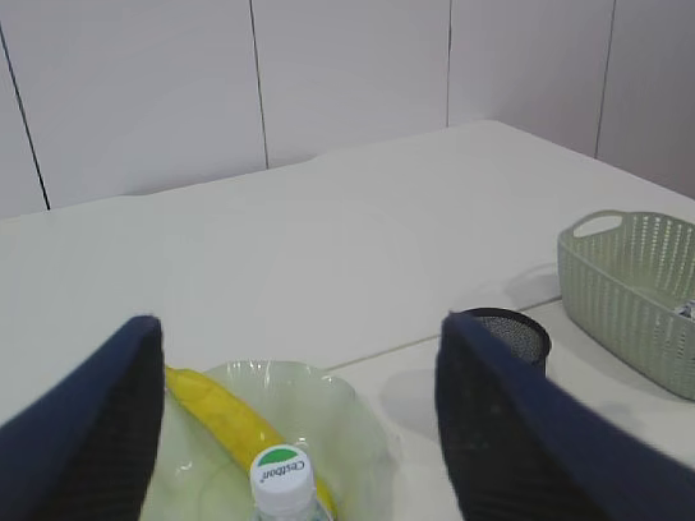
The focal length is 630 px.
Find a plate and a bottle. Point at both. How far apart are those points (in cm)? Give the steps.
Plate: at (318, 413), depth: about 55.5 cm
Bottle: at (281, 476), depth: about 31.7 cm
Difference in the image plane: about 6.0 cm
Depth difference = 55.5 - 31.7 = 23.8 cm
Total distance = sqrt(difference in the image plane^2 + depth difference^2) = sqrt(6.0^2 + 23.8^2) = 24.5 cm
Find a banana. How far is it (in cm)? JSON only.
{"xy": [236, 425], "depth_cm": 53.3}
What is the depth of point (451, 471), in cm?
11.1
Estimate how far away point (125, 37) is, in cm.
101.1
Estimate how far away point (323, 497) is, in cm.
47.8
